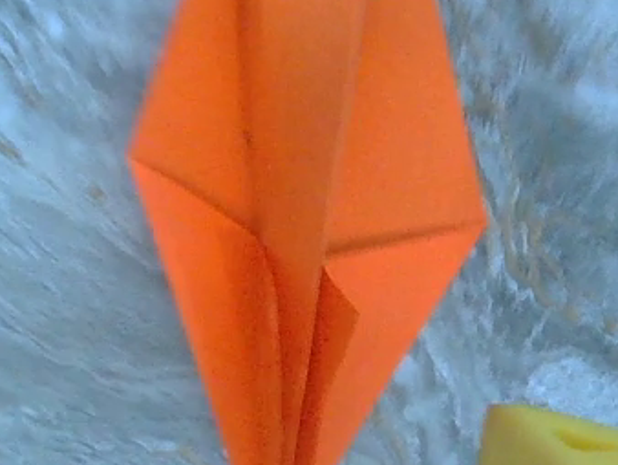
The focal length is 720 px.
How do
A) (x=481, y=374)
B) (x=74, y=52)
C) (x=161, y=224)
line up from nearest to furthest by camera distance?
(x=161, y=224) < (x=74, y=52) < (x=481, y=374)

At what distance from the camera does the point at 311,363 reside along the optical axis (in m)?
0.227

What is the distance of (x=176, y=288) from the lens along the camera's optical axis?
0.216 m

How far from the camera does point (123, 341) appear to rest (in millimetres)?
237

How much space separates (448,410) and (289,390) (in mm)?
64

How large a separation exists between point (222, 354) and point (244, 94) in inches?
3.35

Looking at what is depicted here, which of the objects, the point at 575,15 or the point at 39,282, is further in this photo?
the point at 575,15

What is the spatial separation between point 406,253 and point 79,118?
0.395 feet

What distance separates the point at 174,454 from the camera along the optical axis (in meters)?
0.239

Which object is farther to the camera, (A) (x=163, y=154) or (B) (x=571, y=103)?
(B) (x=571, y=103)

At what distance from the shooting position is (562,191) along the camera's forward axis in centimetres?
26.9

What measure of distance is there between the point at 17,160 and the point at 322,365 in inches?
4.76

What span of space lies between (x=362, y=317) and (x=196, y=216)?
0.212ft

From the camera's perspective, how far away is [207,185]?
0.227 m

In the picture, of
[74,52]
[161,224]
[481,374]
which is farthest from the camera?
[481,374]

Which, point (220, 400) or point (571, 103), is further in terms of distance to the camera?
point (571, 103)

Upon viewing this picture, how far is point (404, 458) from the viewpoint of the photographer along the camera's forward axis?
0.254m

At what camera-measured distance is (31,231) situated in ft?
0.761

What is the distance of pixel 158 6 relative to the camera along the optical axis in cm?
24.3

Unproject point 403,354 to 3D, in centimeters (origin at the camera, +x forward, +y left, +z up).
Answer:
(24.9, -3.1, -4.0)

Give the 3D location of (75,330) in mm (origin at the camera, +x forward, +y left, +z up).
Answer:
(234, 77, -33)

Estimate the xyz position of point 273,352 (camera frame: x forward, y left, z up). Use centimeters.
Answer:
(22.7, 1.2, -3.7)

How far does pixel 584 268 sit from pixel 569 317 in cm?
1.8
